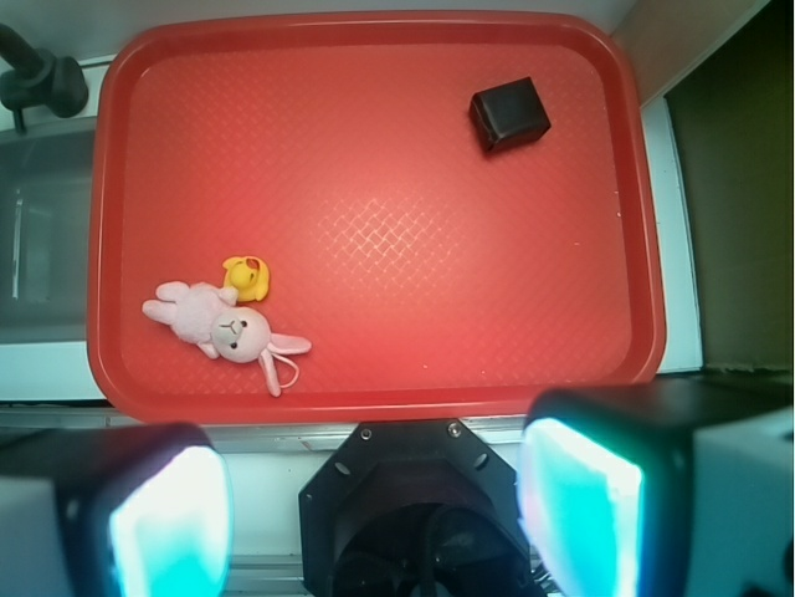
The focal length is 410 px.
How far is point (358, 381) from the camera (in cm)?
29.0
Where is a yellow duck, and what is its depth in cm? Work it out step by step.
Location: (247, 277)
Endpoints: (245, 256), (245, 302)
Apparent size = 302 − 256 = 46 px
Physical size ≈ 3.2 cm
Depth = focal length × physical size ÷ apparent size = 410 × 3.2 ÷ 46 = 28.5 cm
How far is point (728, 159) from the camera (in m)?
0.276
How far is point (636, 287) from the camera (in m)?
0.299
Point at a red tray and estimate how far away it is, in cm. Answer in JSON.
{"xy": [373, 398], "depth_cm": 28.1}
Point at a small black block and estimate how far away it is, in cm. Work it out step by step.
Location: (509, 115)
Endpoints: (475, 127), (541, 104)
Apparent size = √((541 − 475)² + (127 − 104)²) = 70 px
Physical size ≈ 5.2 cm
Depth = focal length × physical size ÷ apparent size = 410 × 5.2 ÷ 70 = 30.5 cm
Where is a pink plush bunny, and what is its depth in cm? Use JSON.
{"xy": [221, 327], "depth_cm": 26.2}
